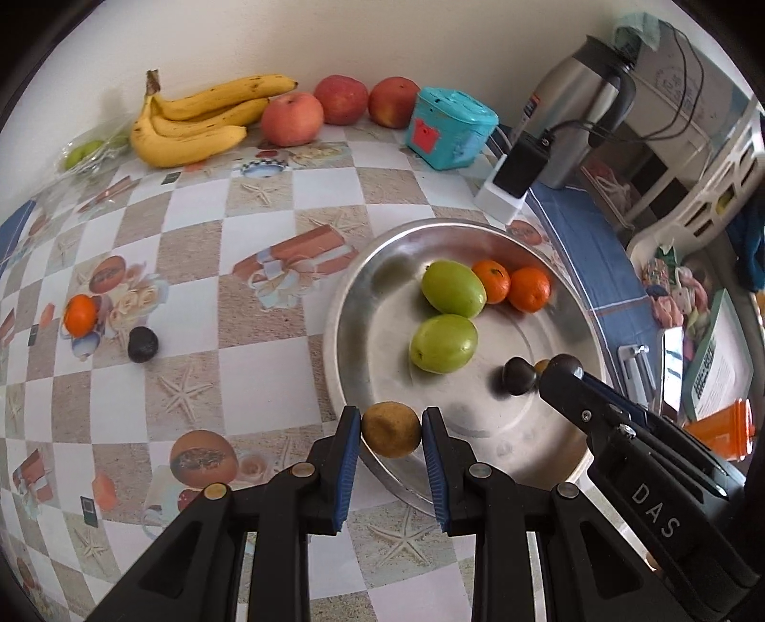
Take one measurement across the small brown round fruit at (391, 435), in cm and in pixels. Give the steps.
Actual size ≈ 2.4 cm
Edges: (391, 401), (391, 458)
Size in pixels = 458 - 401 = 57 px
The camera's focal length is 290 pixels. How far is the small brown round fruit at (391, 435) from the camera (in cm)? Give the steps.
Distance from the camera = focal length · actual size / size in pixels = 290 · 2.4 / 57 = 12.2 cm
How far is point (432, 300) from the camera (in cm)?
21.3
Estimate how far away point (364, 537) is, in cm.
15.7
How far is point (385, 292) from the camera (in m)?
0.218
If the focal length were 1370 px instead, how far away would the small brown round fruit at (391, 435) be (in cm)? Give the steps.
Distance from the camera = focal length · actual size / size in pixels = 1370 · 2.4 / 57 = 57.7 cm
